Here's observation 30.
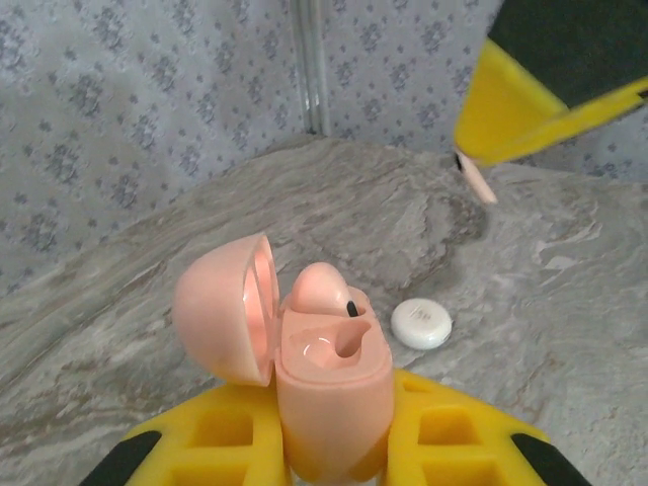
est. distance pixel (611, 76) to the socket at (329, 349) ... 4.5 inches
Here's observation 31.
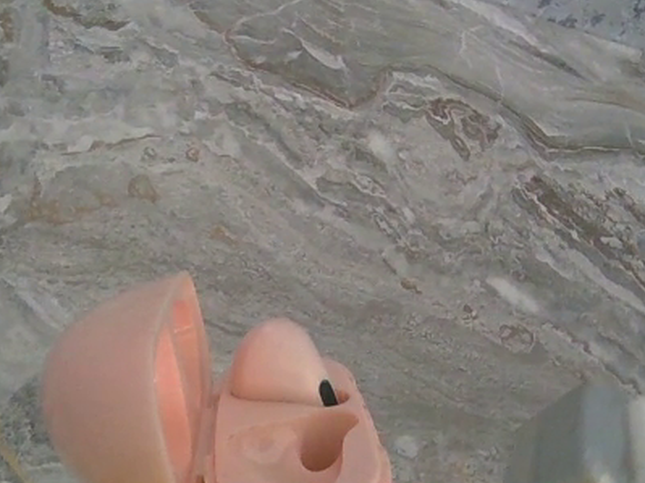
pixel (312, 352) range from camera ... 3.4 inches
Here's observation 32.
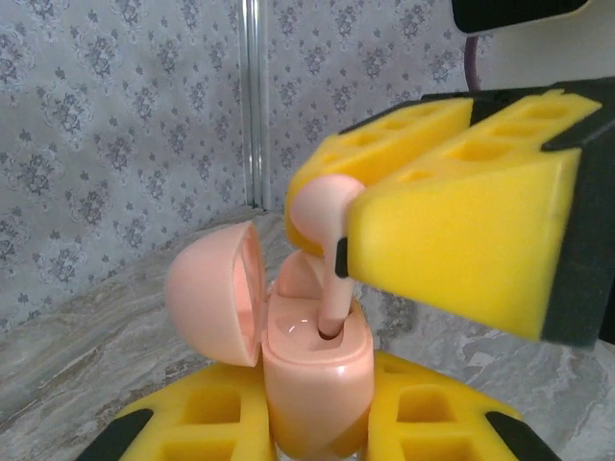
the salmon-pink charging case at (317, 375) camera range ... 2.3 inches
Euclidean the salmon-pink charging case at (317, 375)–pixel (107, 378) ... 16.1 inches
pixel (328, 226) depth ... 2.7 inches
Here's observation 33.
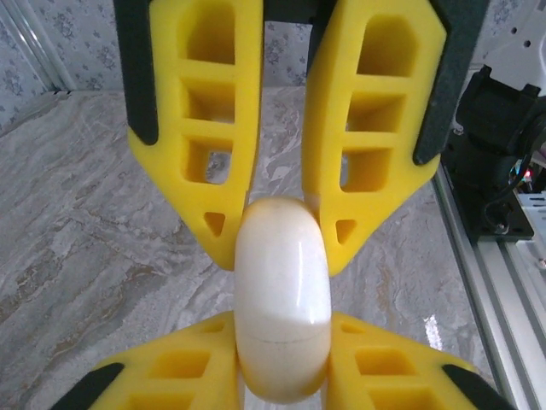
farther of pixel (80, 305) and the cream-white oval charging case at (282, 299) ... pixel (80, 305)
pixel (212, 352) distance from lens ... 2.6 inches
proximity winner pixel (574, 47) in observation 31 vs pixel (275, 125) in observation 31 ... pixel (275, 125) in observation 31
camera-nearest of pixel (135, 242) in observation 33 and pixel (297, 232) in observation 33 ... pixel (297, 232) in observation 33
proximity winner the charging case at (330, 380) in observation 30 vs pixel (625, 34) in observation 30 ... the charging case at (330, 380) in observation 30
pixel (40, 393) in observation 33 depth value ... 12.0 inches
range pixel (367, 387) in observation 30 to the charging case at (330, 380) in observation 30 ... 0.2 inches
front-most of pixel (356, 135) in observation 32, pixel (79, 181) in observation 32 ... pixel (356, 135) in observation 32
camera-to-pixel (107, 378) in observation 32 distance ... 15.1 inches
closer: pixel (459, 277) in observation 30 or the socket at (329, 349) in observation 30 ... the socket at (329, 349) in observation 30
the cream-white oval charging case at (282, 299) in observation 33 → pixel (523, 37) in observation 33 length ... 14.3 inches
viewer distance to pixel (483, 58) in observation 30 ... 5.1 inches
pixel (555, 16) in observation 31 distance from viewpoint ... 21.7 inches
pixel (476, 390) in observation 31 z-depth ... 12.0 inches
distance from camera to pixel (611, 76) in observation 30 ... 4.5 inches
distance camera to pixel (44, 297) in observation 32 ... 19.5 inches
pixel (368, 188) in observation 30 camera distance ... 22.5 inches
